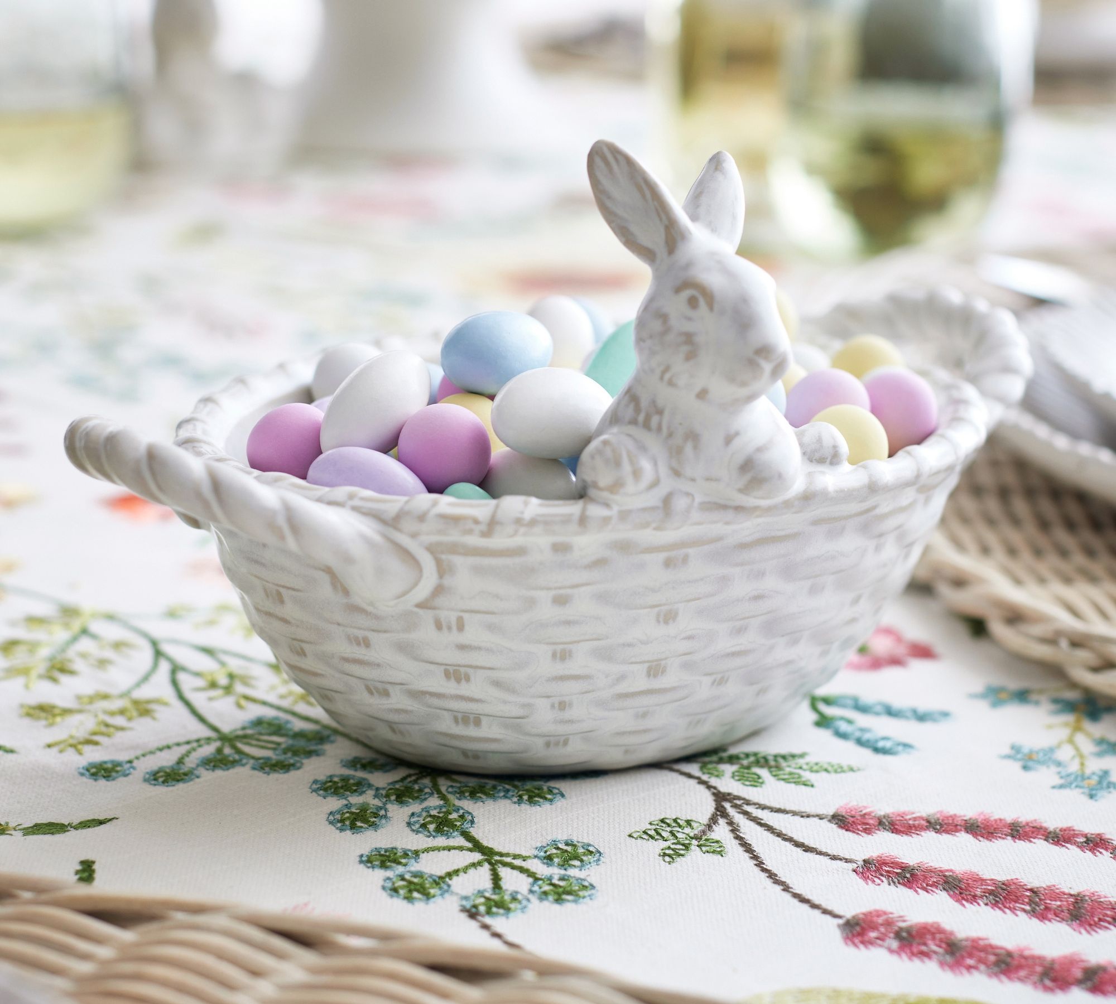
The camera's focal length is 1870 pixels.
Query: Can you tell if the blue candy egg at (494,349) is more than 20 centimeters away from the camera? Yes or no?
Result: Yes
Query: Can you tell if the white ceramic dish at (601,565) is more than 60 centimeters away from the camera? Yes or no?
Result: No
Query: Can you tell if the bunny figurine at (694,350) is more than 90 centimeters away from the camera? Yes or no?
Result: No
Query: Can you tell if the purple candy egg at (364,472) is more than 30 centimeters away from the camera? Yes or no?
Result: Yes
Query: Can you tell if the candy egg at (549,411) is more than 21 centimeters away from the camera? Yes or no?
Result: Yes
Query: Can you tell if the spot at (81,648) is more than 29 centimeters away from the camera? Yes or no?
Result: Yes
